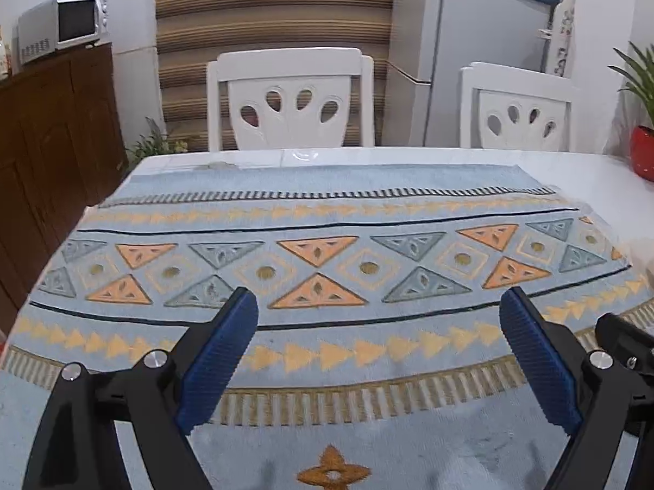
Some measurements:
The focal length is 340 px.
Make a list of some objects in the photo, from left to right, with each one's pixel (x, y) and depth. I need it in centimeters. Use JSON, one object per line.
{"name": "white chair", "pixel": [295, 97], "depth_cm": 69.5}
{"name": "white chair", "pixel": [511, 108], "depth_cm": 76.4}

